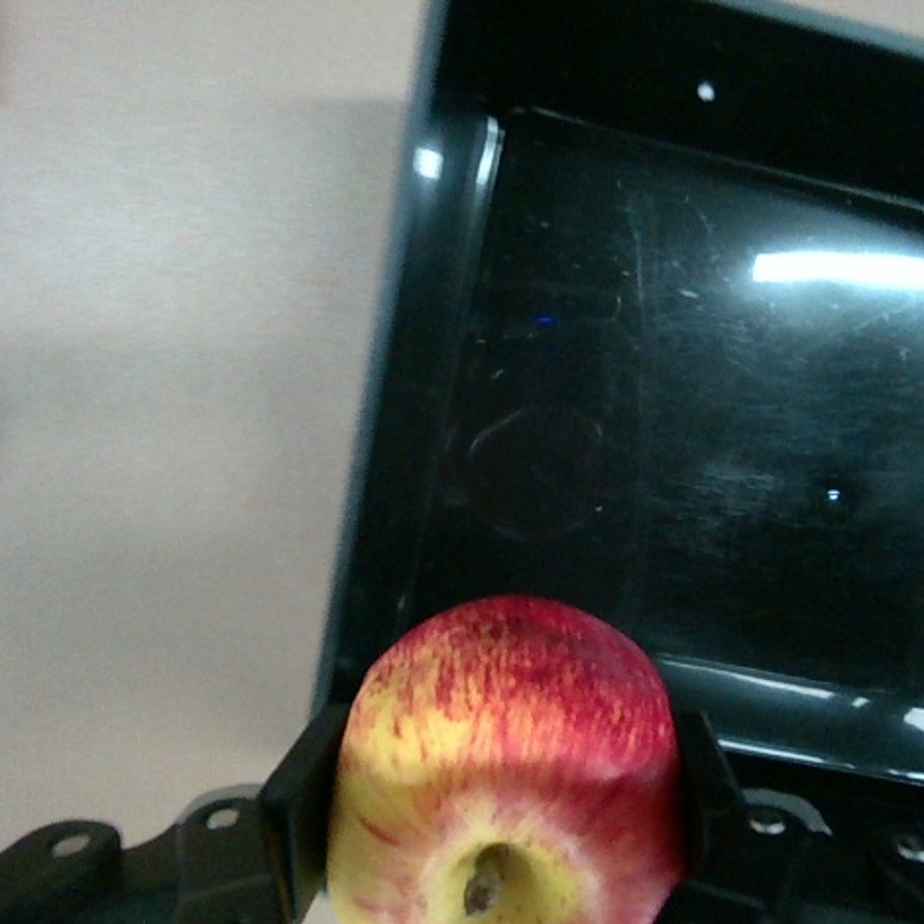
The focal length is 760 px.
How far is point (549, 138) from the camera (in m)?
0.259
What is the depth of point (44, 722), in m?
0.308
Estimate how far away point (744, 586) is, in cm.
29.7
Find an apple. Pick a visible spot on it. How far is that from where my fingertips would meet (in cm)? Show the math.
Where the fingertips would meet: at (512, 768), depth ≈ 16.4 cm
Apple: at (506, 777), depth ≈ 12.0 cm
Ahead = object depth − fingertip depth = 12.0 − 16.4 = -4.4 cm
Right of the fingertips ≈ 0.2 cm
Down from the fingertips ≈ -1.5 cm
Total distance = √(ahead² + right² + down²) = √((-4.4)² + 0.2² + (-1.5)²) = 4.7 cm
